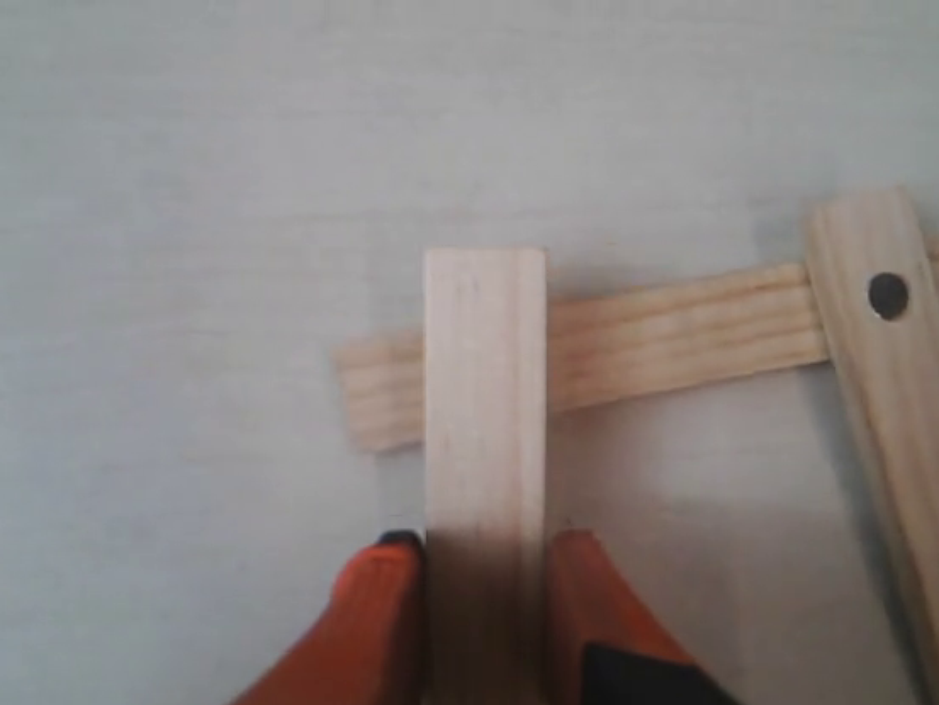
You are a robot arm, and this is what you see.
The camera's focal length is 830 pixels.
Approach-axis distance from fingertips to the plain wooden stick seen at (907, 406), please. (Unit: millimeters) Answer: Around 21 mm forward.
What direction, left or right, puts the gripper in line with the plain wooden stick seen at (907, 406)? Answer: Right for the plain wooden stick seen at (907, 406).
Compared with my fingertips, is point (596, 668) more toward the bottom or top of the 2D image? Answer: Point (596, 668) is nearer the bottom of the 2D image than the fingertips.
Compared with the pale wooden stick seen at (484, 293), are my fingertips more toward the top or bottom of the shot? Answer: The fingertips are nearer the bottom of the shot than the pale wooden stick seen at (484, 293).
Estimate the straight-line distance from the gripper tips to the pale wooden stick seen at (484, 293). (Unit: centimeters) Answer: 4.3 cm in a straight line.
